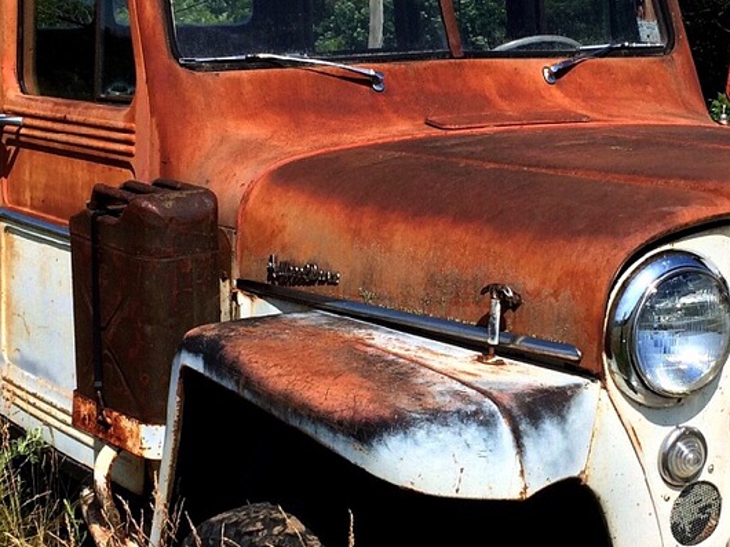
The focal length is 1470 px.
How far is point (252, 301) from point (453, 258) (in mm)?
657

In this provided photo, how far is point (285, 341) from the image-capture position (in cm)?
264

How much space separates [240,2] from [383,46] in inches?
14.5

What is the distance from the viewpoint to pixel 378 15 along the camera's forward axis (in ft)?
12.0

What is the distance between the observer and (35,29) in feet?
12.9

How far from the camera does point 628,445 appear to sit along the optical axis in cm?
237

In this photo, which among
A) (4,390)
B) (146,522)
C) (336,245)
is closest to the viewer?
(336,245)

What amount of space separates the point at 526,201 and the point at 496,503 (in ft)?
1.83

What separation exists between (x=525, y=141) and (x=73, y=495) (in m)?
1.87

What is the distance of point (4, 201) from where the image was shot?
4071 mm

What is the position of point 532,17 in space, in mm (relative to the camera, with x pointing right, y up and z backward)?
(444, 679, -3878)

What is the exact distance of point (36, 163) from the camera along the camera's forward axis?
3.86 m

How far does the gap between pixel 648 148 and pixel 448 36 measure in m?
0.75

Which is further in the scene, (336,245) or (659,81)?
(659,81)

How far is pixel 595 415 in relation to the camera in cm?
232

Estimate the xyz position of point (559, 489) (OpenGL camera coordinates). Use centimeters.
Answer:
(34, -38, -256)

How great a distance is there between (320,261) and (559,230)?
2.07ft

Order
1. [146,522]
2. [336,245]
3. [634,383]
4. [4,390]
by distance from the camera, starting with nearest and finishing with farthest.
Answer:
[634,383] < [336,245] < [146,522] < [4,390]

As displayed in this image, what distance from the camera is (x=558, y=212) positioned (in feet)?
8.34

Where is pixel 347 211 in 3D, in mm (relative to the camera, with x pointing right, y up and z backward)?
(-32, 122, -2914)

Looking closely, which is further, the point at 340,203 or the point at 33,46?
the point at 33,46

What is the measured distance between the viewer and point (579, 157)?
9.85ft

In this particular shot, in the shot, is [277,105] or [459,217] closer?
[459,217]
